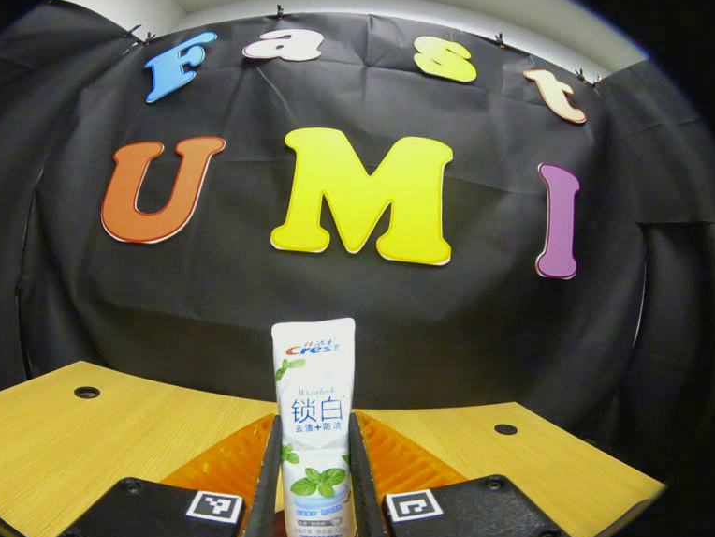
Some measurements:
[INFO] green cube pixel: can't see any green cube
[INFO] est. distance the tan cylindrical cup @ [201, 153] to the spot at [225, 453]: not in frame
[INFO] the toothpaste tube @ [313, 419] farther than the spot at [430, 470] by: 38 mm
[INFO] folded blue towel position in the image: folded blue towel not visible
